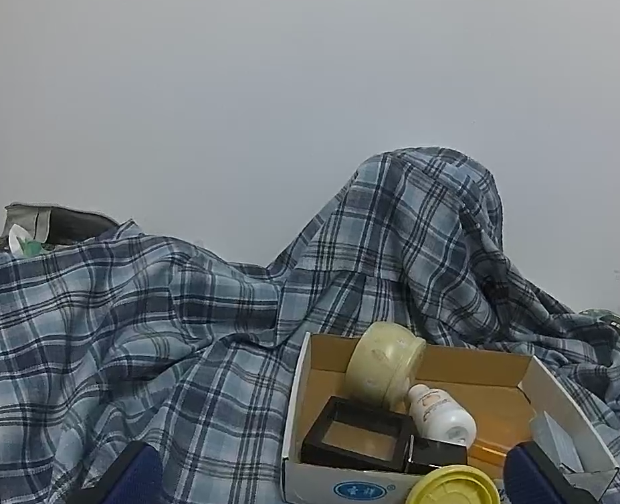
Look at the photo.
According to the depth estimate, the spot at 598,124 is 52.4 cm from the camera.
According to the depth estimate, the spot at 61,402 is 25.8 cm from the camera.
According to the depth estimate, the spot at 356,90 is 52.1 cm from the camera.
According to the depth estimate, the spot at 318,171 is 54.6 cm from the camera.
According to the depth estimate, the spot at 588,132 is 52.7 cm from the camera.
